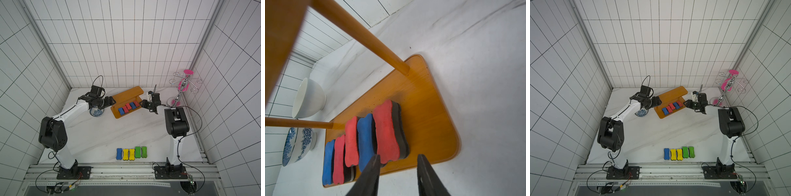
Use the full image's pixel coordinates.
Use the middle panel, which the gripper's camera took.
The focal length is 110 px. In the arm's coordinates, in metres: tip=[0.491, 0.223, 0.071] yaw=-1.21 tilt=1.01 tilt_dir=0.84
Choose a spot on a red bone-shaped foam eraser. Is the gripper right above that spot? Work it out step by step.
Red bone-shaped foam eraser: pixel (386, 132)
Spot straight below the gripper: (423, 156)
Offset right in the picture: about -0.032 m
Offset up in the picture: about 0.025 m
Picture right, in the arm's axes = (cos(yaw), sin(yaw)) = (cos(-1.21), sin(-1.21)) = (0.353, -0.936)
Picture up, in the arm's axes = (-sin(yaw), cos(yaw)) = (0.936, 0.353)
Move = offset right * picture right + offset up * picture up = -0.032 * (0.353, -0.936) + 0.025 * (0.936, 0.353) = (0.012, 0.039) m
Target = tip + move = (0.491, 0.223) + (0.012, 0.039) = (0.503, 0.262) m
Length of the move = sqrt(0.012^2 + 0.039^2) = 0.041 m
Lined up (within 0.02 m)? 0.041 >= 0.02, so no
